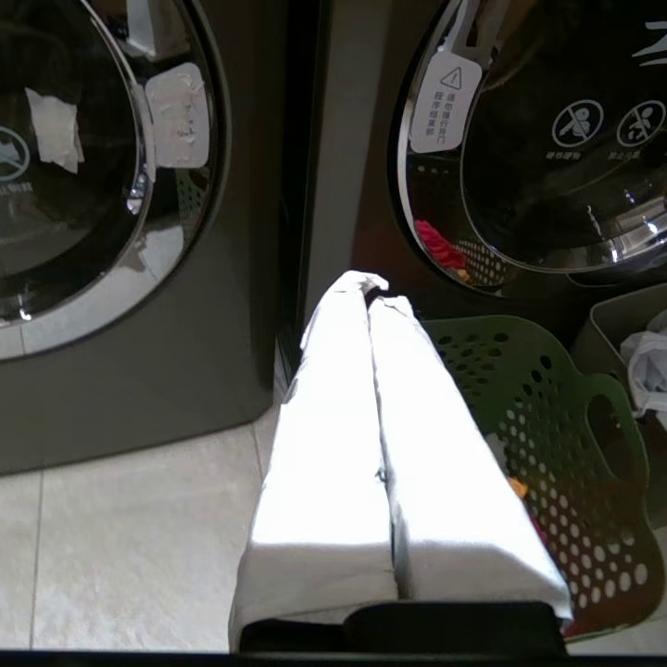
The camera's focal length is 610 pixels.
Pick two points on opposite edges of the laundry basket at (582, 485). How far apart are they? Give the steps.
Physical size: about 37.4 cm
Edge pixels: (504, 315), (644, 618)
Size in the image = sqrt((644 - 504)^2 + (618 - 315)^2) = 334 px
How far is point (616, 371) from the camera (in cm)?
76.9
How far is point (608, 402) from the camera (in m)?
0.681
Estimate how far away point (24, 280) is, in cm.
63.7
